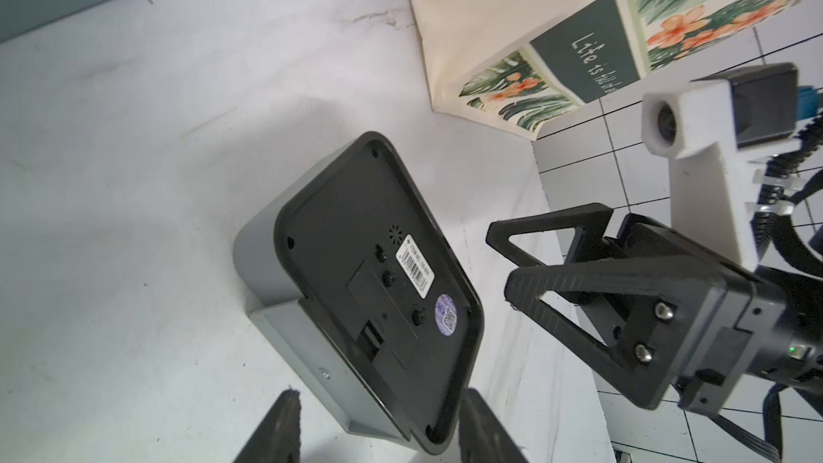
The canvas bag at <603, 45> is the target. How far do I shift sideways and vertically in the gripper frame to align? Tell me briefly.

Move 0.204m to the right and 0.076m up.

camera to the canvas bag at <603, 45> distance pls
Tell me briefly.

That's 0.297m.

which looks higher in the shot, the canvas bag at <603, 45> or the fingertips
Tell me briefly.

The canvas bag at <603, 45> is higher in the shot.

